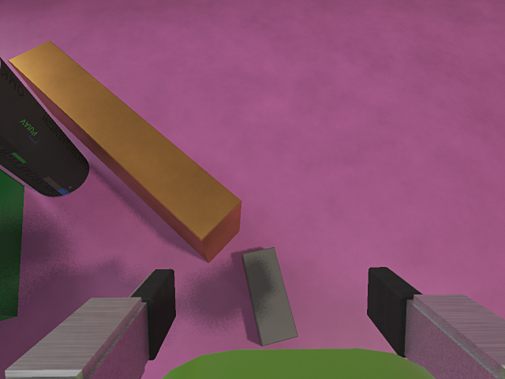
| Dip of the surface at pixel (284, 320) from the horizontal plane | 0 deg |
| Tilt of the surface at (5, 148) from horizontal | 90 deg |
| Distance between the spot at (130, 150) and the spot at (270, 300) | 164 mm |
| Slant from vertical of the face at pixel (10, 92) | 0 deg |
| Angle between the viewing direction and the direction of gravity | 27 deg |
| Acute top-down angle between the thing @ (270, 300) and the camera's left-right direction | 77 deg |
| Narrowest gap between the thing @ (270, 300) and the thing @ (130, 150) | 19 mm |
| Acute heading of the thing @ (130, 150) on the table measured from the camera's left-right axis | 41 deg |
